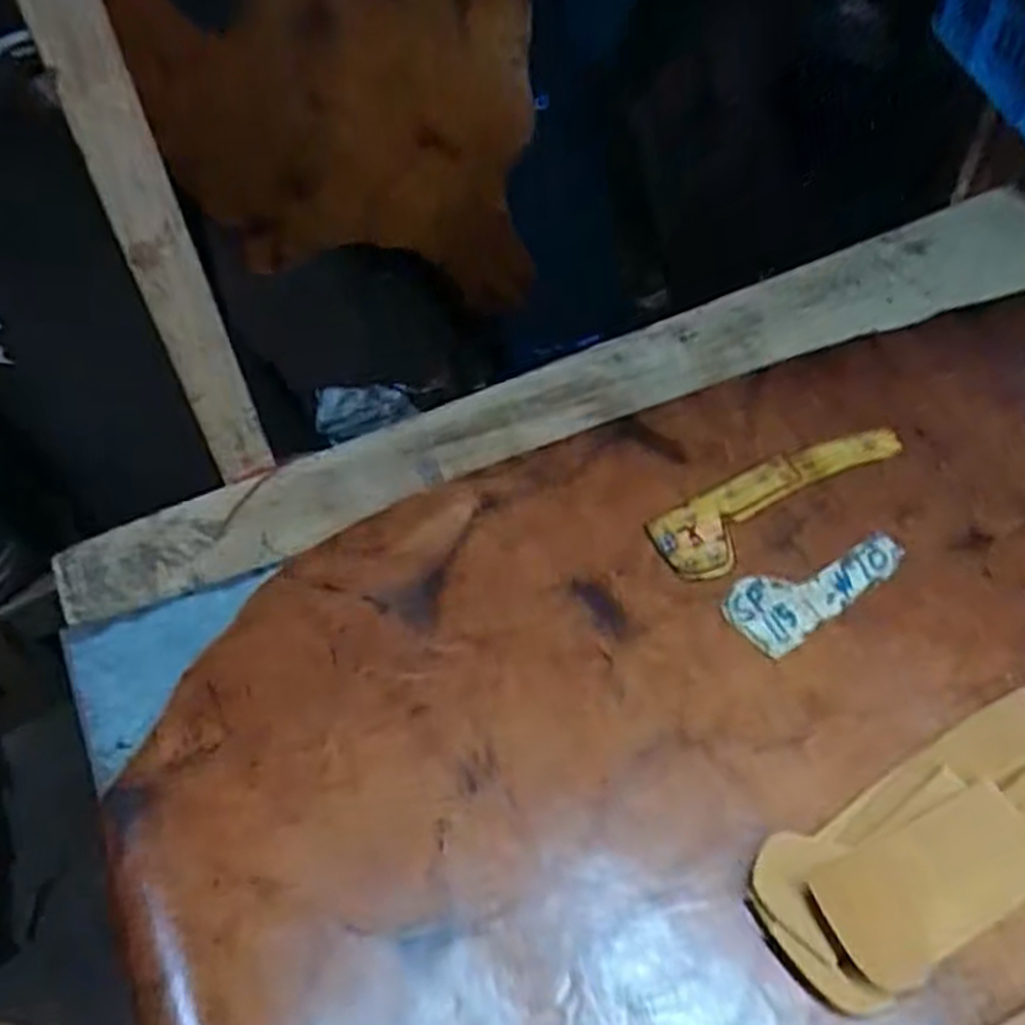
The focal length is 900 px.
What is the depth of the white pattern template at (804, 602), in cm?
57.9
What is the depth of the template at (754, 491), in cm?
62.6
